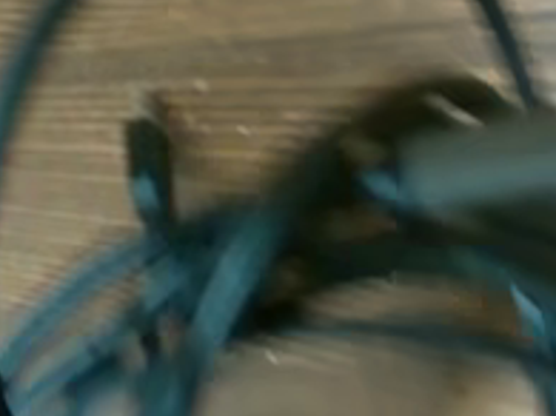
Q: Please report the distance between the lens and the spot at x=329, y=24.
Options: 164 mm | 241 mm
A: 241 mm
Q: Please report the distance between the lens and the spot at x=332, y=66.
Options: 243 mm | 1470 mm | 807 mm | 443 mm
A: 243 mm
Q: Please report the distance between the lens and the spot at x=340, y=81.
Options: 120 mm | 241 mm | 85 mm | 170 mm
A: 241 mm
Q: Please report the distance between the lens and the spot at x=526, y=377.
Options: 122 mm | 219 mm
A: 219 mm
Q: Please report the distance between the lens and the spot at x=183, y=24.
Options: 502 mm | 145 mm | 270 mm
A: 270 mm
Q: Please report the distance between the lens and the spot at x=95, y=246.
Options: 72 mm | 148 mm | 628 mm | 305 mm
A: 305 mm
